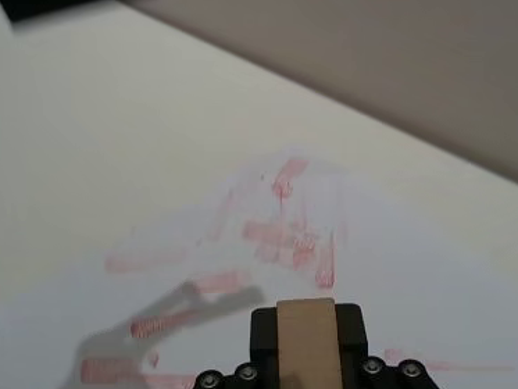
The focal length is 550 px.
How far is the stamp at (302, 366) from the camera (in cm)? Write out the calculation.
Actual size ~ 1.7 cm
Endpoints: (278, 369), (340, 364)
Size in the image = sqrt((340 - 278)**2 + (369 - 364)**2) = 62 px
Distance = focal length * actual size / size in the image = 550 * 1.7 / 62 = 15.1 cm
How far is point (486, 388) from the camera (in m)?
0.23
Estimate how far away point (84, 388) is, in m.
0.24
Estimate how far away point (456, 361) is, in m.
0.24
